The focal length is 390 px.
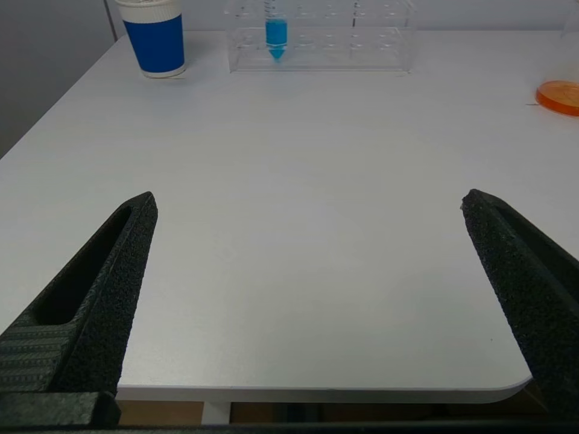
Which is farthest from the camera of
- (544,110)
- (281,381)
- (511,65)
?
(511,65)

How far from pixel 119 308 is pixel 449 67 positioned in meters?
0.55

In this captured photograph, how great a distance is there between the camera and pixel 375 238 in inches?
11.41

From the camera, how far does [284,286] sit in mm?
258

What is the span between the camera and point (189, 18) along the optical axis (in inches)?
25.46

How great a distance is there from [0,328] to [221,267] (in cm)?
14.0

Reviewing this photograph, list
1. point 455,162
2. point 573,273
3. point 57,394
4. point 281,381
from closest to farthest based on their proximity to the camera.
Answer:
point 57,394 < point 573,273 < point 281,381 < point 455,162

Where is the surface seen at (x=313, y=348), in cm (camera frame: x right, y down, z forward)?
(1.4, 7.6, 22.5)

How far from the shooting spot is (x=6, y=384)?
0.205 feet

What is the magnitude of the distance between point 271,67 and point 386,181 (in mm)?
274

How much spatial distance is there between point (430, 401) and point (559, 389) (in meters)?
0.15

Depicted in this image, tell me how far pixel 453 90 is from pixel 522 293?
0.44 meters

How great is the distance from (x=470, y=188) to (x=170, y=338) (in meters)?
0.27

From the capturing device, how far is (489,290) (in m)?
0.26

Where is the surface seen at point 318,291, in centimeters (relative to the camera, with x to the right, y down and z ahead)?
(1.9, 4.9, 25.5)

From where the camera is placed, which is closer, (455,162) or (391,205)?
(391,205)

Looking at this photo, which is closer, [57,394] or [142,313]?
[57,394]

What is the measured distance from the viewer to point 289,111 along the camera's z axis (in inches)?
17.17

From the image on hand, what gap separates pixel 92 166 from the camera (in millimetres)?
359

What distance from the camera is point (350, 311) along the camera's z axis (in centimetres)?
24.4

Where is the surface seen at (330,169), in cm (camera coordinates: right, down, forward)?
(3.7, -4.4, 35.5)

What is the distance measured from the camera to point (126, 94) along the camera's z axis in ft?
1.53

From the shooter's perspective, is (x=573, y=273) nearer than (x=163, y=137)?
Yes
